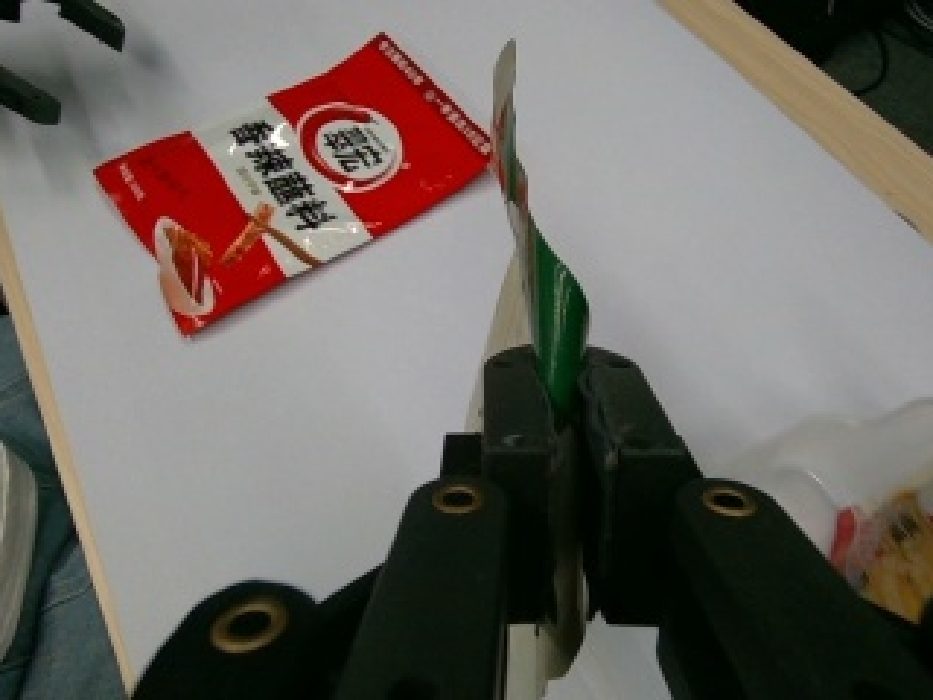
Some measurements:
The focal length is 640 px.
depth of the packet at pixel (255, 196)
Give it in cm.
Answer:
40.1 centimetres
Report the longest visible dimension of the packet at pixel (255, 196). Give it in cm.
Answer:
22.1 centimetres
